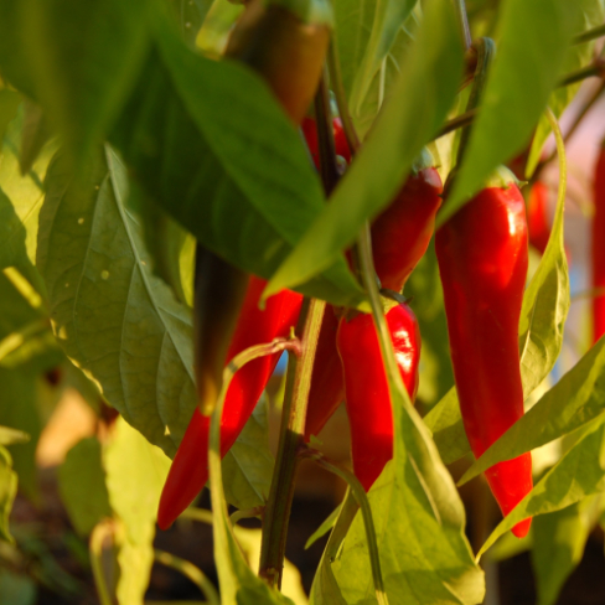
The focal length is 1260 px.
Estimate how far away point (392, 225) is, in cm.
34.1
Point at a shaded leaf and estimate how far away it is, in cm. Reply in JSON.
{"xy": [84, 486], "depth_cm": 56.7}
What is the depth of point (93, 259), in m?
0.376
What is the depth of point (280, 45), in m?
0.273
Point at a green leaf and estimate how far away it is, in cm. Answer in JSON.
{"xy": [129, 317], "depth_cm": 37.7}
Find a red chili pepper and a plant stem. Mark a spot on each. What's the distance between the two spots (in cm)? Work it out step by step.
Red chili pepper: at (487, 325), depth ≈ 35.6 cm
Plant stem: at (290, 443), depth ≈ 34.4 cm
Gap across the image ≈ 6.3 cm
Depth gap = 35.6 − 34.4 = 1.2 cm
Straight-line distance = √(gap across the image² + depth gap²) = √(6.3² + 1.2²) = 6.4 cm
